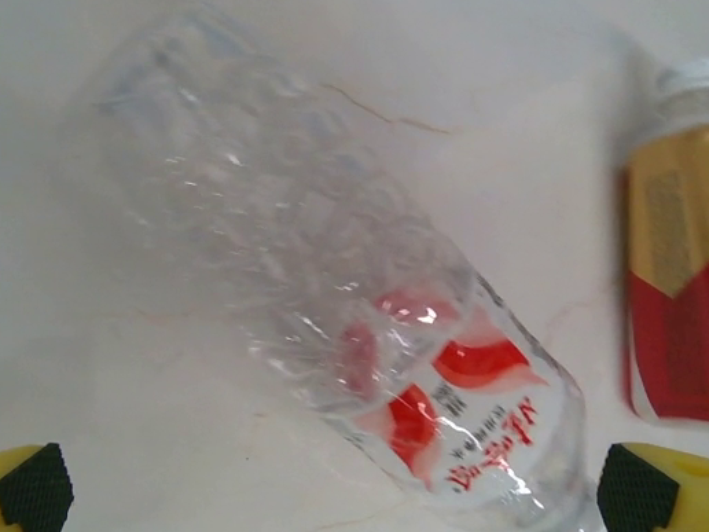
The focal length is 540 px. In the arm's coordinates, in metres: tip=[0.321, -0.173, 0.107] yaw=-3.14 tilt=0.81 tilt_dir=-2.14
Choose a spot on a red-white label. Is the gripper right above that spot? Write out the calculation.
Red-white label: at (430, 395)
Spot straight below the gripper: (189, 432)
Error right in the image ≈ 0.048 m
Error up in the image ≈ 0.011 m
Image right, in the arm's axes = (cos(yaw), sin(yaw)) = (cos(-3.14), sin(-3.14)) = (-1.000, -0.002)
Image up, in the arm's axes = (-sin(yaw), cos(yaw)) = (0.002, -1.000)
Move = error right × image right + error up × image up = 0.048 × (-1.000, -0.002) + 0.011 × (0.002, -1.000) = (-0.048, -0.011) m
New position = tip + move = (0.321, -0.173) + (-0.048, -0.011) = (0.273, -0.184) m
Distance to move = √((-0.048)² + (-0.011)²) = 0.049 m
Lined up (within 0.02 m)? 0.049 ≥ 0.02, so no
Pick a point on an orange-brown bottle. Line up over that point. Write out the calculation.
Orange-brown bottle: at (691, 298)
Spot straight below the gripper: (189, 432)
Error right in the image ≈ 0.212 m
Error up in the image ≈ 0.050 m
Image right, in the arm's axes = (cos(yaw), sin(yaw)) = (cos(-3.14), sin(-3.14)) = (-1.000, -0.002)
Image up, in the arm's axes = (-sin(yaw), cos(yaw)) = (0.002, -1.000)
Move = error right × image right + error up × image up = 0.212 × (-1.000, -0.002) + 0.050 × (0.002, -1.000) = (-0.212, -0.050) m
New position = tip + move = (0.321, -0.173) + (-0.212, -0.050) = (0.109, -0.223) m
Distance to move = √((-0.212)² + (-0.050)²) = 0.218 m
Lined up before the move (within 0.02 m)? 0.218 ≥ 0.02, so no
